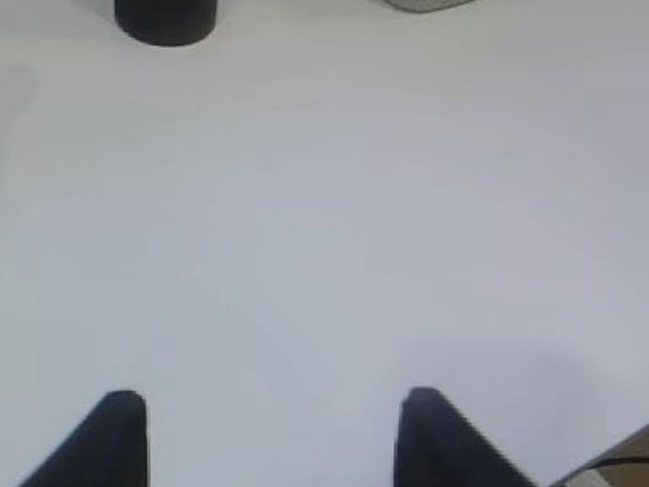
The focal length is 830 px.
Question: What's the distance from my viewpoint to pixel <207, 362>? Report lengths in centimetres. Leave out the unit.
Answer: 44.9

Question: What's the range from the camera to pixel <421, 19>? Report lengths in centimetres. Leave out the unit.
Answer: 70.4

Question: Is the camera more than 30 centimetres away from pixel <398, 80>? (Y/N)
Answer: Y

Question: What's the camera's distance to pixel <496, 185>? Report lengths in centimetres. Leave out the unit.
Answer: 58.2

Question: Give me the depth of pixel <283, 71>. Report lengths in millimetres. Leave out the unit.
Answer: 627

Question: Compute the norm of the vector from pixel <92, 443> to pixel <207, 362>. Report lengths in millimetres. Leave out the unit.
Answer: 355

